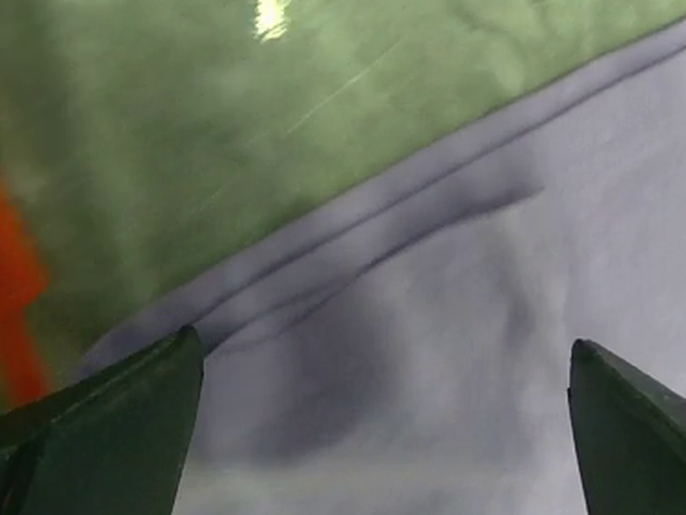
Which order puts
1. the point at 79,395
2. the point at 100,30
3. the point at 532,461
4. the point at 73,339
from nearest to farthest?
the point at 79,395
the point at 100,30
the point at 73,339
the point at 532,461

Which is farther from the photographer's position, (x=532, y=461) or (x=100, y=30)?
(x=532, y=461)

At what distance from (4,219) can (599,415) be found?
0.406ft

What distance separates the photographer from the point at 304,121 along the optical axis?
0.161 metres

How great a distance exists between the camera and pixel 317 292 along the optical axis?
0.575 feet

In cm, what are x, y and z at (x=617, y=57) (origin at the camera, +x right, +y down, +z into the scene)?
(6.7, -4.9, 17.0)

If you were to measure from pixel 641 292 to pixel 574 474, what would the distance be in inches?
2.39

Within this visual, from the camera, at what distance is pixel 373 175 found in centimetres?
16.9

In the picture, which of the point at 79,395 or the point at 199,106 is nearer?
the point at 79,395

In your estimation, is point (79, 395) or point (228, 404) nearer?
point (79, 395)

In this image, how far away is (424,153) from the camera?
0.169 meters

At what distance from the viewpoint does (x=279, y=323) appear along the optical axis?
17.6cm

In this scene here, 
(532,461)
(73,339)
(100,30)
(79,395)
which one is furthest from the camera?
(532,461)

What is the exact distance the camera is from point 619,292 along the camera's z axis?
0.194 metres

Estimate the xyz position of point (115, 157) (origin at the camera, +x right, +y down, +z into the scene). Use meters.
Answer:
(-0.048, -0.021, 0.156)

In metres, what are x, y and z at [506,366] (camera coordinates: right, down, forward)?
(0.045, 0.030, 0.193)

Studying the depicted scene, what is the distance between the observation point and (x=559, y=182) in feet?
0.584

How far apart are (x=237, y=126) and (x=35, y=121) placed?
0.132 ft

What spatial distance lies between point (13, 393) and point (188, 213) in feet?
0.170

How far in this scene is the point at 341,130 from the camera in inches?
6.44

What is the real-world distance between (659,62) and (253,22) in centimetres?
9.9

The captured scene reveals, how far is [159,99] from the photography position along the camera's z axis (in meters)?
0.154

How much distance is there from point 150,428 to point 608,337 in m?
0.132
